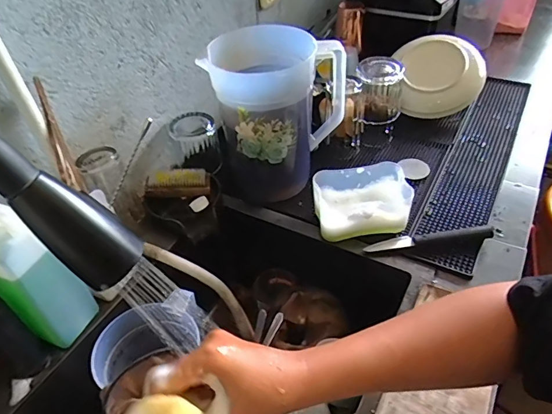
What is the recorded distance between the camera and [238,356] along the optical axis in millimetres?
323

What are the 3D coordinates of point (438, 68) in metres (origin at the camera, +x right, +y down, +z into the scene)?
(0.355, -0.304, 0.938)

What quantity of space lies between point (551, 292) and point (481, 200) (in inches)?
16.69

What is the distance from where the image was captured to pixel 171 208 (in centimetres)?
71.1

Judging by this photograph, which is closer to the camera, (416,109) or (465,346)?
(465,346)

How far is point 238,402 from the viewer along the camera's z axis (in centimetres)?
31.2

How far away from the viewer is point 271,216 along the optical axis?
0.712 meters

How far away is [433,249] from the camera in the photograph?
0.629 meters

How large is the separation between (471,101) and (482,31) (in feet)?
1.243

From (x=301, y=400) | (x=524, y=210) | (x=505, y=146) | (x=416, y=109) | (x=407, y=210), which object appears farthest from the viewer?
(x=416, y=109)

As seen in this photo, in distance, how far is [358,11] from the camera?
981mm

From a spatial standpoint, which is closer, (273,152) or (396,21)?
(273,152)

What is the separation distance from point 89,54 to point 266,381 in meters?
0.502

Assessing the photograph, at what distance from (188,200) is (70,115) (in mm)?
219

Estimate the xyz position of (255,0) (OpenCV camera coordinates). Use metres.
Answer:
(-0.043, -0.421, 0.875)

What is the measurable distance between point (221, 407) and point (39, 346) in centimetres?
33.2

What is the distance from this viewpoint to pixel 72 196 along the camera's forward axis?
0.307 metres

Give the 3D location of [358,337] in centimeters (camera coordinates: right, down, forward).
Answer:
(6.8, 10.9, 35.8)

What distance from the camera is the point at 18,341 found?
500mm

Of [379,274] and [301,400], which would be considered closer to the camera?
[301,400]

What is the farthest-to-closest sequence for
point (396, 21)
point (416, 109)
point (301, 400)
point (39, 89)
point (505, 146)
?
point (396, 21) → point (416, 109) → point (505, 146) → point (39, 89) → point (301, 400)

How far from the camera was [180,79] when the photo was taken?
0.767m

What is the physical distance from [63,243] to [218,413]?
0.548 ft
